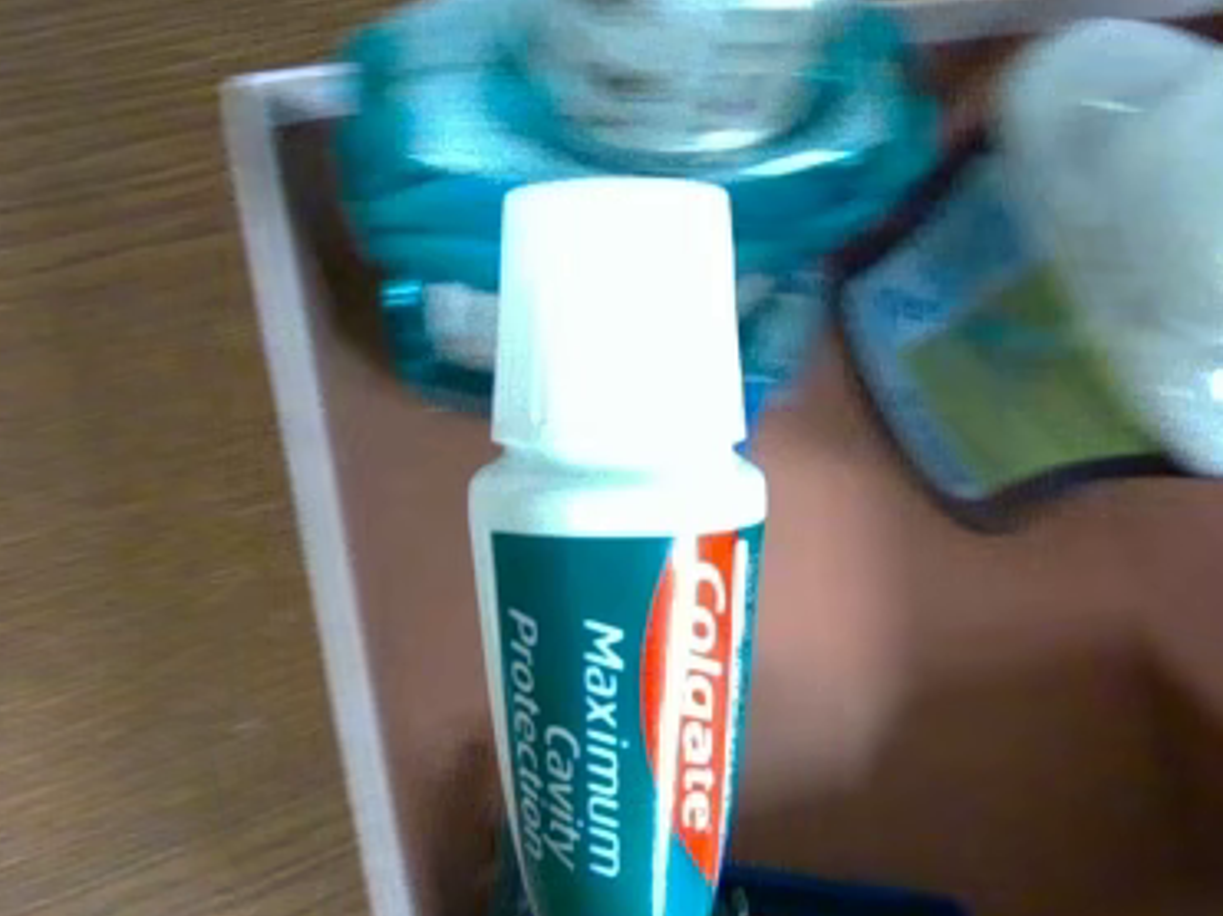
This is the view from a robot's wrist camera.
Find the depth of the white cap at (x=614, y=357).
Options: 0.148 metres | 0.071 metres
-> 0.071 metres
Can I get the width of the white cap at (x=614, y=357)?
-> 0.017 metres
